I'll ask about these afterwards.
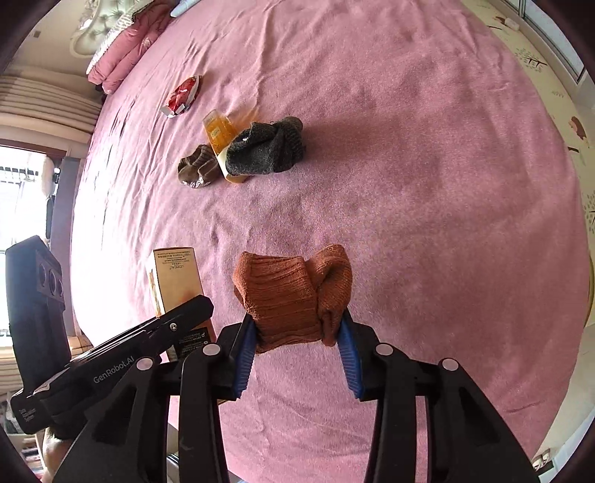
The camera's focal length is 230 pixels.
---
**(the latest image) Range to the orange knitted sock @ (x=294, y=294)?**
10.3 centimeters from the camera.

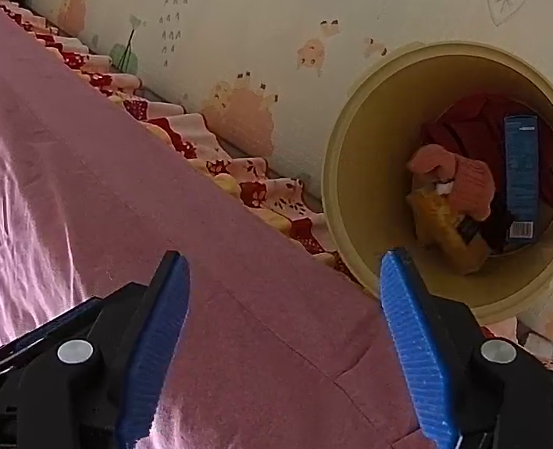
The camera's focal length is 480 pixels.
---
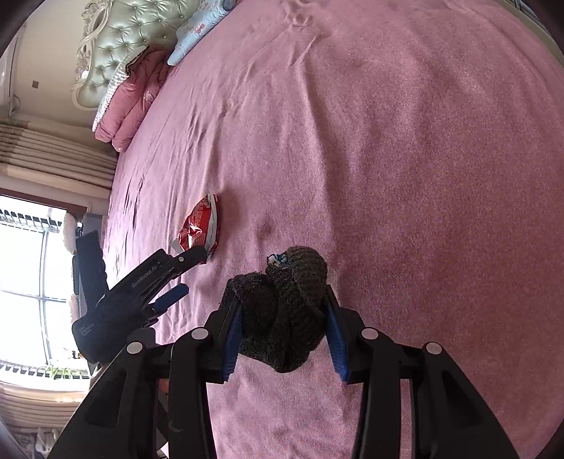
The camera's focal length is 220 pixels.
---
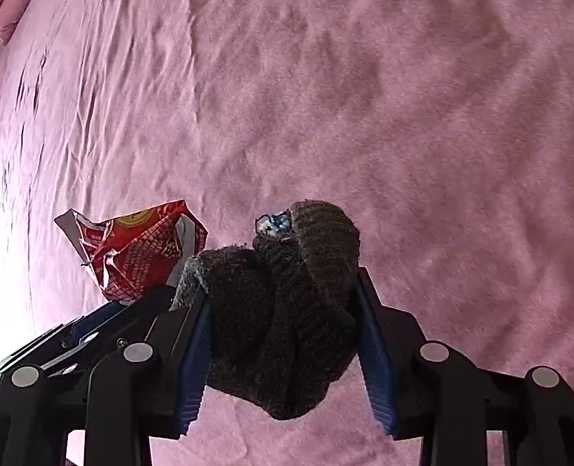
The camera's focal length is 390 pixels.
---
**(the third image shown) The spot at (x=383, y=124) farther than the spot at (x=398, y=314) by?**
My estimate is 2.7 centimeters.

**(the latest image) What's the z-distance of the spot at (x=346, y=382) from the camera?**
The camera is 26.5 centimeters from the spot at (x=346, y=382).

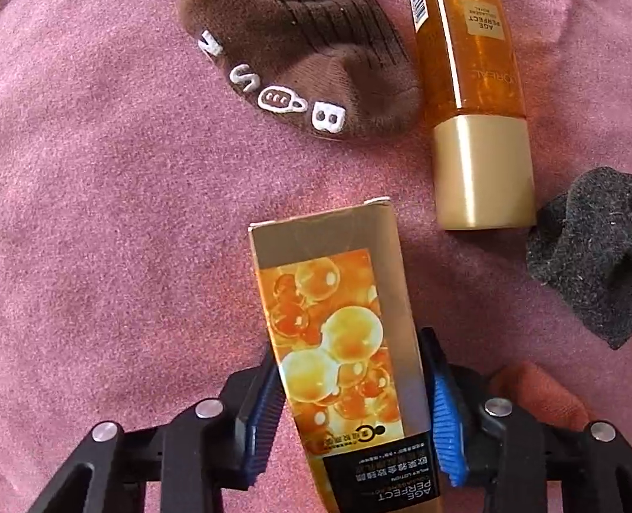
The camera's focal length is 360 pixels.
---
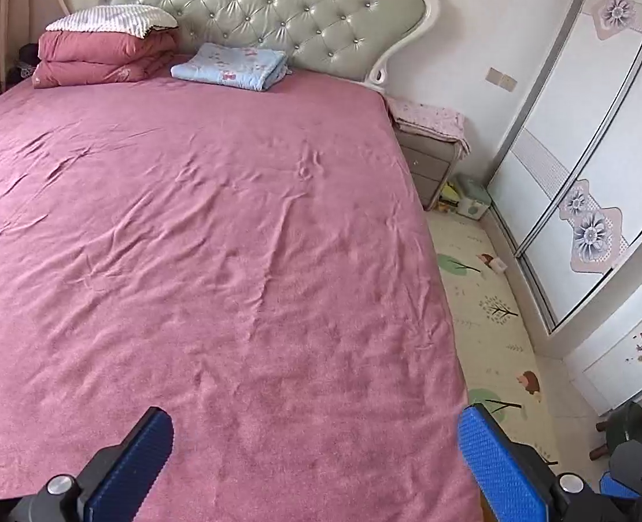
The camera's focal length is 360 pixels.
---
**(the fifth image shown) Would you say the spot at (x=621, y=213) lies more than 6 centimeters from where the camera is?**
Yes

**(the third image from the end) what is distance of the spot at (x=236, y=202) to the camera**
That's 34.0 centimeters.

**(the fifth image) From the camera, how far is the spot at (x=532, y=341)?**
Somewhere near 12.8 centimeters.

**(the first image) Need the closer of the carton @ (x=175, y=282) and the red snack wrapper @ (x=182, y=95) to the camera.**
Going with the carton.

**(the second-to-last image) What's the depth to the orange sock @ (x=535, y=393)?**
I'd say 10.8 centimeters.

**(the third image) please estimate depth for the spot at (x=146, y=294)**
Roughly 17.3 centimeters.

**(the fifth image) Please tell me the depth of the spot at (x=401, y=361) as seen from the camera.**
About 9.0 centimeters from the camera.

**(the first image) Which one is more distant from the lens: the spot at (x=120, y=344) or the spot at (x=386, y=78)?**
The spot at (x=386, y=78) is further.

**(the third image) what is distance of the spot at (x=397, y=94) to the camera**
The spot at (x=397, y=94) sits about 14.9 centimeters away.

